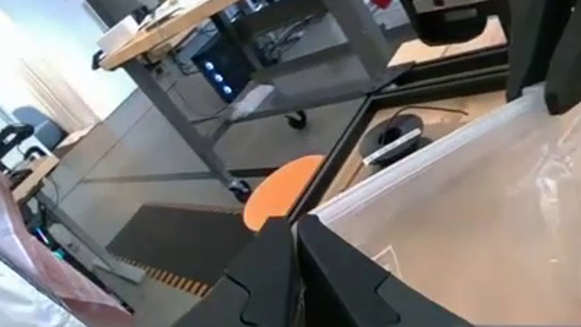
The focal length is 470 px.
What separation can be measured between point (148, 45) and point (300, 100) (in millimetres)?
697

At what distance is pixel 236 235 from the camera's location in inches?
89.17

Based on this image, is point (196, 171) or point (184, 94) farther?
point (184, 94)

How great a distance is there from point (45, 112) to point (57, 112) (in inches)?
4.75

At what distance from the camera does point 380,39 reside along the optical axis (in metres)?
1.319

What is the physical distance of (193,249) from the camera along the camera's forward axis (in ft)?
7.838

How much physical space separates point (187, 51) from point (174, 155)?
0.847 m

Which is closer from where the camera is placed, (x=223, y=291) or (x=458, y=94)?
(x=223, y=291)

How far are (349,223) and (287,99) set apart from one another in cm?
203.0

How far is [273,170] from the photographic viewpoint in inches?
101.03

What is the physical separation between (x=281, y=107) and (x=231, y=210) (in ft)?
2.238

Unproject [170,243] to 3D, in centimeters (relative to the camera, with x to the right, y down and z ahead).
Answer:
(-67.6, 45.0, 258.0)

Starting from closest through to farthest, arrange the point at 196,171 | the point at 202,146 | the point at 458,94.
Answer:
the point at 458,94, the point at 202,146, the point at 196,171

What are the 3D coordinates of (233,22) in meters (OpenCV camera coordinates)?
(-0.306, -0.754, 2.482)

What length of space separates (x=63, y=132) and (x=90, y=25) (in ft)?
4.106

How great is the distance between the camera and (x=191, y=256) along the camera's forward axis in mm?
2347

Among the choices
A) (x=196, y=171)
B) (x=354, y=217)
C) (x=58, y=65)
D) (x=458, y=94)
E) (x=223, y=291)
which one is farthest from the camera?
(x=58, y=65)

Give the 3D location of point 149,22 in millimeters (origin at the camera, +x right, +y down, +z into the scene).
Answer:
(-558, -559, 1808)

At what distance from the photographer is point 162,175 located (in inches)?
136.91

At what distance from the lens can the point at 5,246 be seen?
1330mm

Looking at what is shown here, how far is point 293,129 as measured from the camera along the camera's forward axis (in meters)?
2.801

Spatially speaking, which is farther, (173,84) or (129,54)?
(173,84)

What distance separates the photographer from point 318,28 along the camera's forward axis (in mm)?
3911
